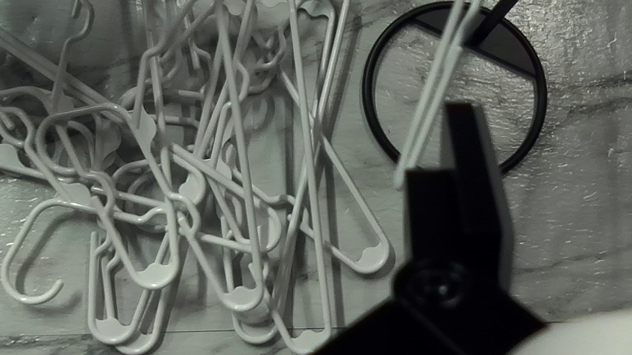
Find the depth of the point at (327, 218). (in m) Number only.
0.65
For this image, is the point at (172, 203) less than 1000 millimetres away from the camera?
yep
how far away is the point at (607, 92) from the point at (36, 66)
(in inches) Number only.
19
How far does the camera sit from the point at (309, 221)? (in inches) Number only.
26
